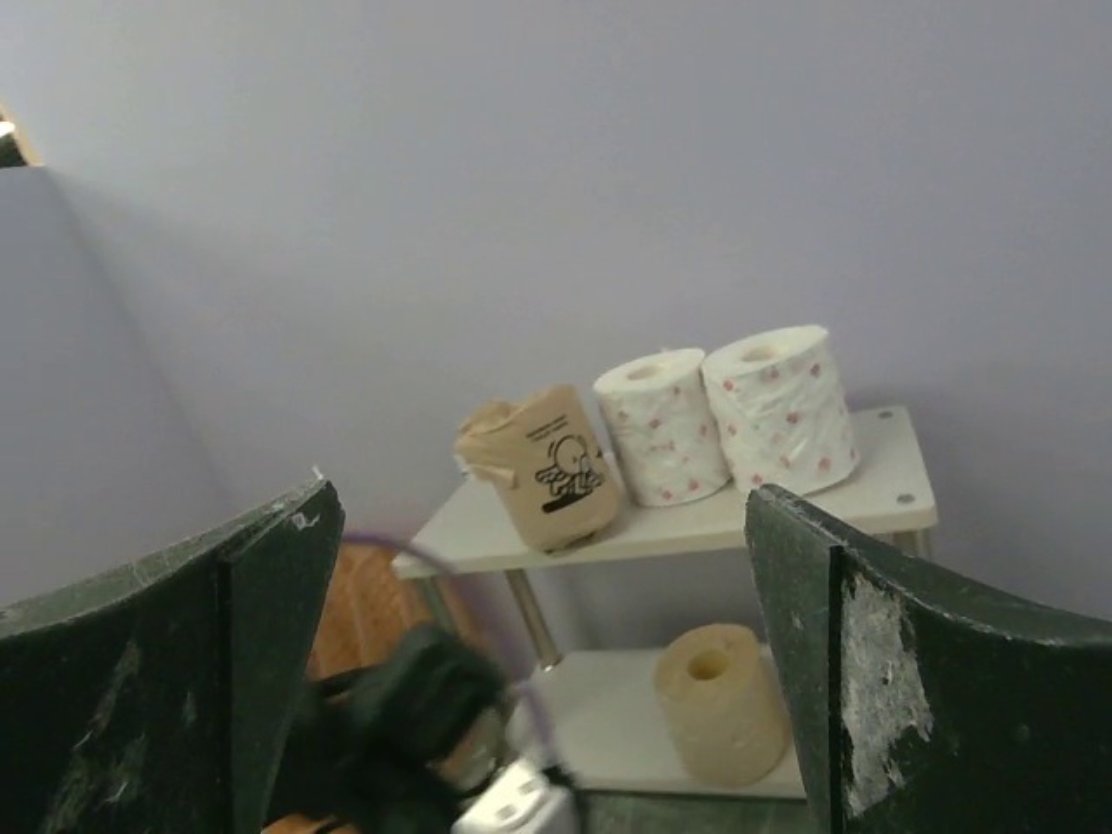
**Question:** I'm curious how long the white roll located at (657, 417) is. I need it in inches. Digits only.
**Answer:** 5.5

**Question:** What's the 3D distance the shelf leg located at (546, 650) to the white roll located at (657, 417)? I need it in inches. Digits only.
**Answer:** 18.1

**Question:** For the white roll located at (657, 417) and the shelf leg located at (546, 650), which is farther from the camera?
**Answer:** shelf leg

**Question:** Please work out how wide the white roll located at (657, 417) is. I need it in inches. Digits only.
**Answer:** 3.6

